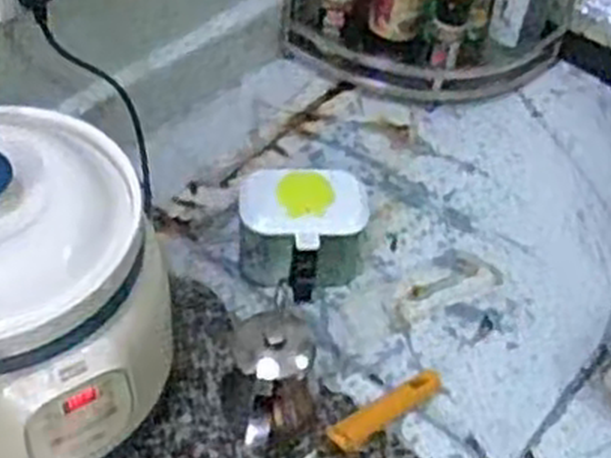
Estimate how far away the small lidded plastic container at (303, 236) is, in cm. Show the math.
Opposite edges: (303, 168), (303, 303)
Real span ≈ 12.4 cm
Span in pixels = 303 - 168 = 135 px
Focal length ≈ 940 px
Depth = focal length * real span / span in pixels = 940 * 12.4 / 135 = 86.3 cm
